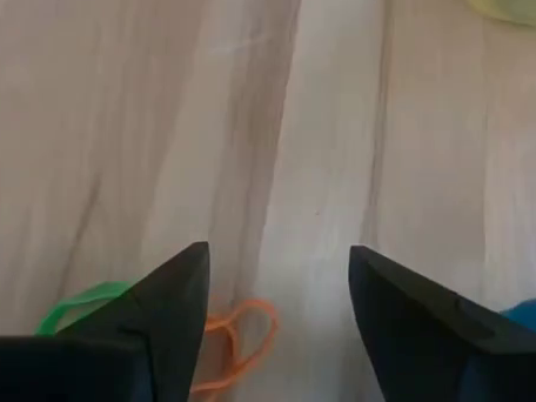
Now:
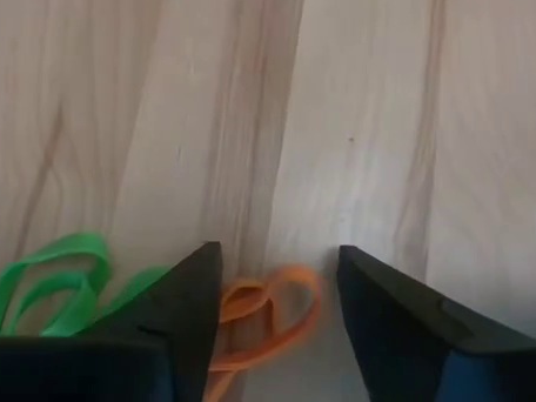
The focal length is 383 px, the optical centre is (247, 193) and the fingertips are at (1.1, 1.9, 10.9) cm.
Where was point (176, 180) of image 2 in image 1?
[186, 238]
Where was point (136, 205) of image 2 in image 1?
[154, 259]
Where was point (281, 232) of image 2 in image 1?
[264, 280]
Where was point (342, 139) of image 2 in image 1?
[311, 212]
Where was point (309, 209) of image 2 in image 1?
[286, 264]
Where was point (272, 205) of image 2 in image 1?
[258, 258]
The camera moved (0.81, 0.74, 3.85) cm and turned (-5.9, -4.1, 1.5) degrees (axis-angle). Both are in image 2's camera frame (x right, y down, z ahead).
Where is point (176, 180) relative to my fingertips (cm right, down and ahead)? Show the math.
Match in image 1: (186, 238)
Lens distortion: small
With the camera's turn undone = (186, 238) rotated by (5.9, 4.1, -1.5) degrees = (215, 199)
Shift in x = 215 - 176 = 39 px
Pixels from centre = 215 - 247 = -32 px
Depth = (focal length * move right - pixels from centre * move ahead) / shift = (383 * 0.81 - (-32) * 3.85) / 39 = (310.23 - (-123.2)) / 39 = 433.43 / 39 = 11.1 cm
Right of the camera = (x - centre x) * depth / focal length = (176 - 247) * 11.1 / 383 = -2.1 cm
Down from the camera = (y - centre y) * depth / focal length = (180 - 193) * 11.1 / 383 = -0.4 cm
Offset = (right, down, depth) - fingertips = (-2.1, -0.4, 11.1) - (1.1, 1.9, 10.9) = (-3.2, -2.3, 0.2) cm
Between the fingers? no
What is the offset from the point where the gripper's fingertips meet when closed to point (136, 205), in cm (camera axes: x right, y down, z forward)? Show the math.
Match in image 1: (154, 259)
Lens distortion: small
With the camera's turn undone = (154, 259) rotated by (5.9, 4.1, -1.5) degrees = (185, 220)
Shift in x = 185 - 136 = 49 px
Pixels from centre = 185 - 247 = -62 px
Depth = (focal length * move right - pixels from centre * move ahead) / shift = (383 * 0.81 - (-62) * 3.85) / 49 = (310.23 - (-238.7)) / 49 = 548.93 / 49 = 11.2 cm
Right of the camera = (x - centre x) * depth / focal length = (136 - 247) * 11.2 / 383 = -3.2 cm
Down from the camera = (y - centre y) * depth / focal length = (205 - 193) * 11.2 / 383 = 0.4 cm
Offset = (right, down, depth) - fingertips = (-3.2, 0.4, 11.2) - (1.1, 1.9, 10.9) = (-4.3, -1.5, 0.3) cm
Between the fingers? maybe
